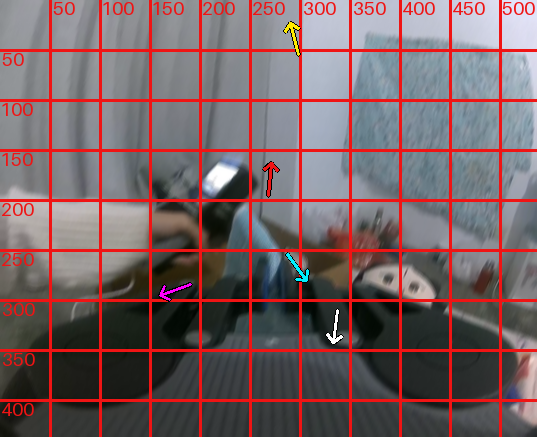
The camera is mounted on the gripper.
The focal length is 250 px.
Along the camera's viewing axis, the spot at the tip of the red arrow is 1658 mm out.
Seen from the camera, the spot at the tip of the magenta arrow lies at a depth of 74 mm.
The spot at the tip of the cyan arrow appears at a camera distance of 93 mm.
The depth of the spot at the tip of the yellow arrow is 1341 mm.
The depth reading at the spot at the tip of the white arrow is 54 mm.
